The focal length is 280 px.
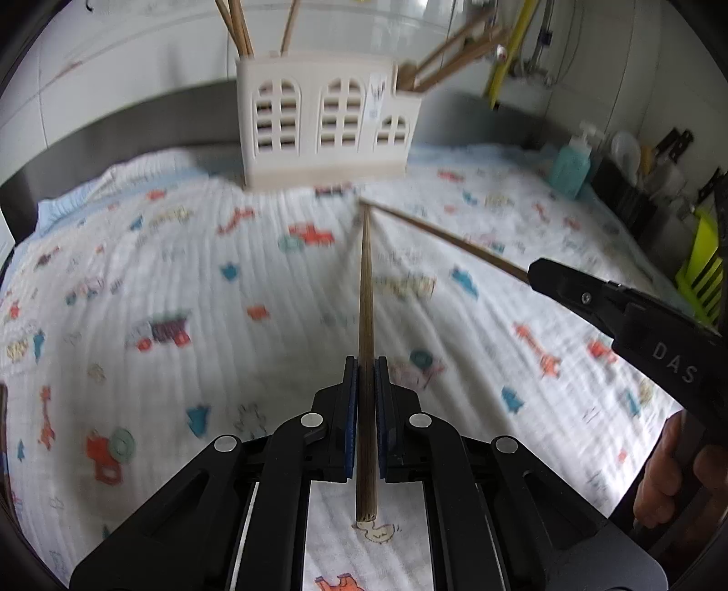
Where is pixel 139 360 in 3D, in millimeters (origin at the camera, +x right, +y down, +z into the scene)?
(-143, 42, 130)

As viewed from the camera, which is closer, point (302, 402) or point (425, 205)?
point (302, 402)

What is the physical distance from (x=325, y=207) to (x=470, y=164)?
28.7 cm

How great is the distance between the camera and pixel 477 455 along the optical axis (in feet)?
0.228

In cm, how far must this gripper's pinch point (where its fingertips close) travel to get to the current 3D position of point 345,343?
3.6

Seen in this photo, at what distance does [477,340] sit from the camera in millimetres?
176

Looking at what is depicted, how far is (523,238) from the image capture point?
10.75 inches

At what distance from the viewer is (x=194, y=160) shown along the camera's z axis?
0.284 metres

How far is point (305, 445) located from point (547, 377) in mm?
172

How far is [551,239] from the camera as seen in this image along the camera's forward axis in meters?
0.285

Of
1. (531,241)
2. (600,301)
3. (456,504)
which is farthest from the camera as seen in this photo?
(531,241)

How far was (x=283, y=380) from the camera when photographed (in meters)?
0.144

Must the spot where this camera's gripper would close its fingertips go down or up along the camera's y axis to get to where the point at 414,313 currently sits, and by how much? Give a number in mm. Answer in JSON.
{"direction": "up", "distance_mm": 22}

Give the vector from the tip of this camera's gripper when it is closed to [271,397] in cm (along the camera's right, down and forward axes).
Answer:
(-5.1, 2.0, 0.6)

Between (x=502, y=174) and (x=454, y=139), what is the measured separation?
11.4 centimetres

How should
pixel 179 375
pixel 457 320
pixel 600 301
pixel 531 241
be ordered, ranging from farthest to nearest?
1. pixel 531 241
2. pixel 457 320
3. pixel 179 375
4. pixel 600 301

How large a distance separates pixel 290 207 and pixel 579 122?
2.070 feet

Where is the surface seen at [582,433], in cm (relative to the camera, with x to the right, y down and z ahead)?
(14.9, 9.6, 13.3)

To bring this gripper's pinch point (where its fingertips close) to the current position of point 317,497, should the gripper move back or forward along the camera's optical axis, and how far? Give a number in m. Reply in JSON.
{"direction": "back", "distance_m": 0.025}

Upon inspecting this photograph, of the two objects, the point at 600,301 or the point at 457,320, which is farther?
the point at 457,320

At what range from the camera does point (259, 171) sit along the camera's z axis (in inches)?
9.77

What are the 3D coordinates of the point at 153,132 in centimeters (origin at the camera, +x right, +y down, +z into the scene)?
(-29.0, -21.9, 24.8)

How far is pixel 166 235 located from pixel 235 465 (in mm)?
230

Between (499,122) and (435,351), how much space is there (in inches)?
20.14

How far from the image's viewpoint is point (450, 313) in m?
0.188

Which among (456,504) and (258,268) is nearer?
(456,504)

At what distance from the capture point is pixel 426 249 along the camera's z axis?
231 millimetres
